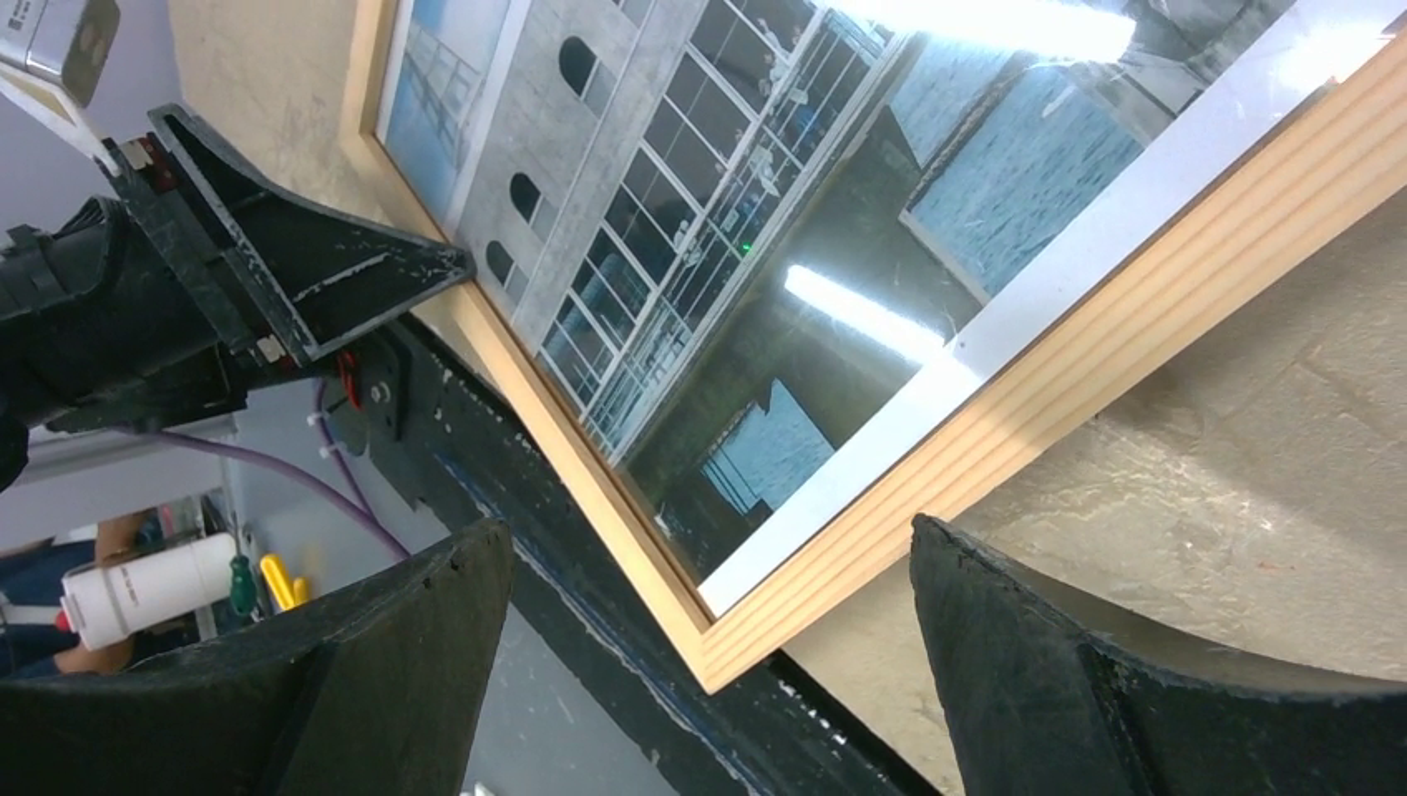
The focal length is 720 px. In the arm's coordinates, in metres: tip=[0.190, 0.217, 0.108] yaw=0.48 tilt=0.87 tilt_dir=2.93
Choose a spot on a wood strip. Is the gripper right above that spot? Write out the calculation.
Wood strip: at (1326, 173)
Going straight down, the gripper lands at: (903, 436)
Error right in the picture ~ 0.081 m
Error up in the picture ~ 0.071 m
Picture right, in the arm's axes = (cos(yaw), sin(yaw)) = (cos(0.48), sin(0.48)) = (0.887, 0.462)
Picture up, in the arm's axes = (-sin(yaw), cos(yaw)) = (-0.462, 0.887)
Move = error right * picture right + error up * picture up = 0.081 * (0.887, 0.462) + 0.071 * (-0.462, 0.887) = (0.039, 0.100) m
Goal = tip + move = (0.190, 0.217) + (0.039, 0.100) = (0.229, 0.317) m
Distance to move = sqrt(0.039**2 + 0.100**2) = 0.107 m
Lined up (within 0.02 m)? 0.107 >= 0.02, so no
